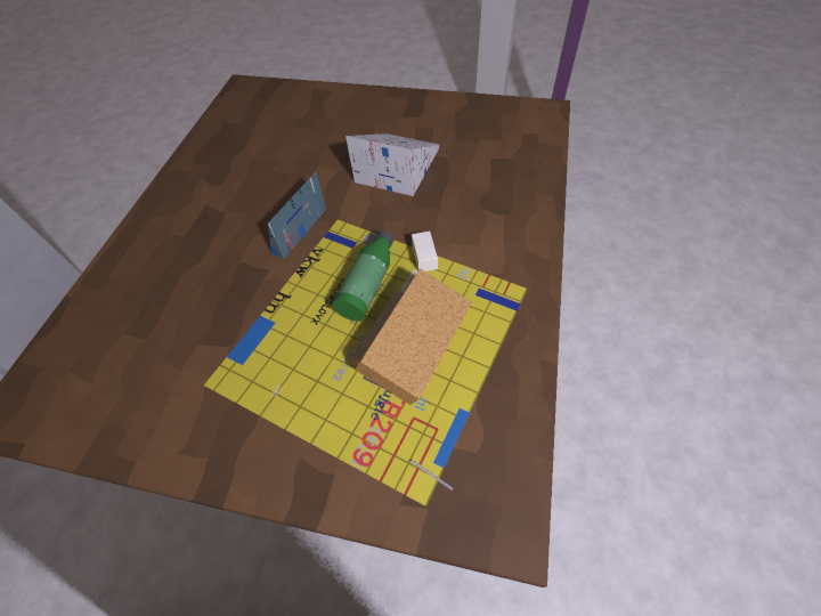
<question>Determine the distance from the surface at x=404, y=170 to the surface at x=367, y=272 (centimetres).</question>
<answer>23.1</answer>
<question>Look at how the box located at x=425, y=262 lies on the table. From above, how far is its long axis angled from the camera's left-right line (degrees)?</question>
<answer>79</answer>
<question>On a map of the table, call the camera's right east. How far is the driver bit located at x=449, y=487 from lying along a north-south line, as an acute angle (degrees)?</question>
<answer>51</answer>
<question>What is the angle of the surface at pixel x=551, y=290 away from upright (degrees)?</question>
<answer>90</answer>
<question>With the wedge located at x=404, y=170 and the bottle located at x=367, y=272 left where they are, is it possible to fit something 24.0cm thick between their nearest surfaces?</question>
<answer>no</answer>
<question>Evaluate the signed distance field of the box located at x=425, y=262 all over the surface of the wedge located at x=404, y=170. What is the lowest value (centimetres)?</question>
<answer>12.1</answer>
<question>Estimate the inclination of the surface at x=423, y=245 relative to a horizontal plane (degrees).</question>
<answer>0</answer>
